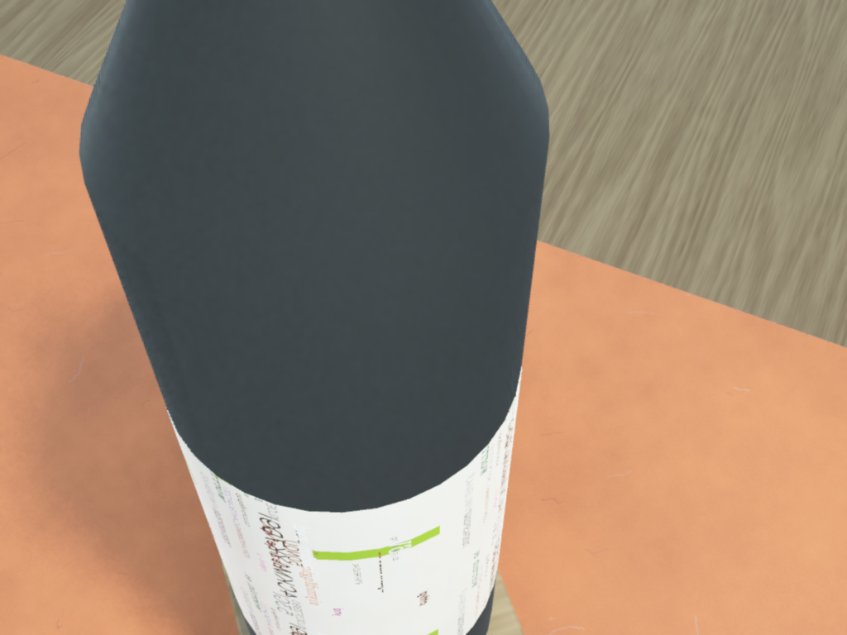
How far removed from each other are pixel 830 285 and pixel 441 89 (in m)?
1.67

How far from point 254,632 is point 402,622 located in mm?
68

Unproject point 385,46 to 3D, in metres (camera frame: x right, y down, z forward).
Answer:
(-0.006, -0.041, 0.168)

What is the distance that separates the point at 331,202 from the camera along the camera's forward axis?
6.89 inches

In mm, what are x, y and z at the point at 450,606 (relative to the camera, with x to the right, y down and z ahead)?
(8, 82, 314)

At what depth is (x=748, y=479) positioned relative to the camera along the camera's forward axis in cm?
49.4

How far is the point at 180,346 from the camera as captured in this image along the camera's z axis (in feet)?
0.68

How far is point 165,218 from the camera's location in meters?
0.18

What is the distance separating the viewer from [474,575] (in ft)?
1.03

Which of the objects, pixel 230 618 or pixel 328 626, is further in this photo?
pixel 230 618

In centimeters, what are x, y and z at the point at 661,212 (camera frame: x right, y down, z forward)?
(39.0, -17.3, 181.0)

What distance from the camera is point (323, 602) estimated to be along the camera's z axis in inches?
11.33

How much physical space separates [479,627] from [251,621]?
2.93 inches

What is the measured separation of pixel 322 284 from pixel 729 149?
1818mm

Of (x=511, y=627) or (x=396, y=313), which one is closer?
(x=396, y=313)

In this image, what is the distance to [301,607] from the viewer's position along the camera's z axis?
0.29m

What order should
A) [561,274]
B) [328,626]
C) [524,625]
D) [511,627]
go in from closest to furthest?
1. [328,626]
2. [511,627]
3. [524,625]
4. [561,274]

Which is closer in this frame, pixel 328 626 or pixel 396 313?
pixel 396 313

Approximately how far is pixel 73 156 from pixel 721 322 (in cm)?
36.1

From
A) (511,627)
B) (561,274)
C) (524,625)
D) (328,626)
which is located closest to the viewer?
(328,626)

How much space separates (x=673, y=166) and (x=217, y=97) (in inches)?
69.87

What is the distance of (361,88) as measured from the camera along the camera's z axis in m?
0.17

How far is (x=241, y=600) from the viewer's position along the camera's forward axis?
33.3 cm
